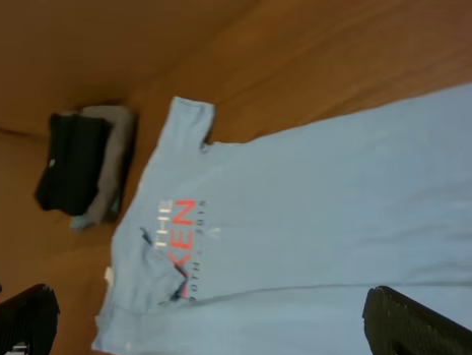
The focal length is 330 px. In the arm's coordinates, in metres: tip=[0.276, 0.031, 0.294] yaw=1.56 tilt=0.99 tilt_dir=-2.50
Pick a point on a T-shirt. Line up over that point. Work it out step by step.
T-shirt: pixel (381, 196)
Where the gripper would land: (432, 290)
Error right in the image ≈ -0.033 m
Error up in the image ≈ 0.098 m
Image right, in the arm's axes = (cos(yaw), sin(yaw)) = (cos(1.56), sin(1.56)) = (0.011, 1.000)
Image up, in the arm's axes = (-sin(yaw), cos(yaw)) = (-1.000, 0.011)
Move = error right · image right + error up · image up = -0.033 · (0.011, 1.000) + 0.098 · (-1.000, 0.011) = (-0.098, -0.032) m
Target = tip + move = (0.276, 0.031) + (-0.098, -0.032) = (0.178, -0.001) m
Distance to move = √((-0.098)² + (-0.032)²) = 0.103 m
Lined up to begin with (within 0.02 m)? 0.103 ≥ 0.02, so no
